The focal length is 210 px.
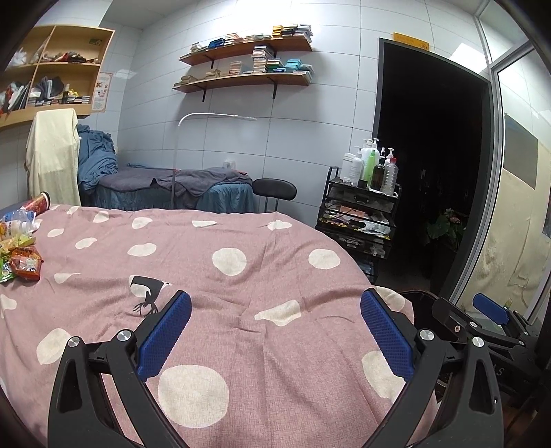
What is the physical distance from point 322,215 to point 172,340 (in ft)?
2.81

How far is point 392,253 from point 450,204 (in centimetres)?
108.4

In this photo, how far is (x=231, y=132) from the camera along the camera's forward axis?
156.1 centimetres

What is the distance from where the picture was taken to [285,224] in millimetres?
566

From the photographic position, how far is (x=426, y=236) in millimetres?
1810

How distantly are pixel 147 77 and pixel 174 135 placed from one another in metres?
1.11

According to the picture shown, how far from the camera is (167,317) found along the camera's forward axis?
82 mm

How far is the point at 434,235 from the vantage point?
1.70 meters

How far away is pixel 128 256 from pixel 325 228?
0.71 m

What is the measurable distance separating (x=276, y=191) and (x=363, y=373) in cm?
134.8

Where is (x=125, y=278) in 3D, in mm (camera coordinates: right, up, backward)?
(-225, -70, -252)

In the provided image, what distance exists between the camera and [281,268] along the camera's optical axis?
0.42 metres

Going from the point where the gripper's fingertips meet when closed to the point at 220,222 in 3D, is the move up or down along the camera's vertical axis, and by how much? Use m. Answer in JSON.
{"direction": "up", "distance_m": 0.059}

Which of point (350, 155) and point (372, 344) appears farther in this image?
point (350, 155)

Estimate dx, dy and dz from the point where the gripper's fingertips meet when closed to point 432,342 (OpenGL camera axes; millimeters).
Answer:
(62, -9, 73)

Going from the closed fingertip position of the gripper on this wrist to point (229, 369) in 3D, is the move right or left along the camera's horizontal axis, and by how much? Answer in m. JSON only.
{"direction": "left", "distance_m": 0.044}

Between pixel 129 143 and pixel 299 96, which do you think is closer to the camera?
pixel 299 96

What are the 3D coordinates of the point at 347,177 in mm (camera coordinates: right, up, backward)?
(371, 280, -1044)

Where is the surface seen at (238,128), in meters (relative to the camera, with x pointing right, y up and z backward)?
(-0.299, 0.823, -1.528)

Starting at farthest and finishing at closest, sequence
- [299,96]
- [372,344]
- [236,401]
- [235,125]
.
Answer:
[235,125]
[299,96]
[372,344]
[236,401]

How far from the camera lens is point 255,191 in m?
1.48

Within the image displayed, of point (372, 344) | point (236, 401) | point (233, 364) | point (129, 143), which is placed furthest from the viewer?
point (129, 143)

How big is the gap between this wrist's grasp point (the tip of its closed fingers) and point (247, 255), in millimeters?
308

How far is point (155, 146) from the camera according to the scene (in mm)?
1900

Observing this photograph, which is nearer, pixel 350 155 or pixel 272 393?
pixel 272 393

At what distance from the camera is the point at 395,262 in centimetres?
224.2

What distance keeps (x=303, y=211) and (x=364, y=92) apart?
987mm
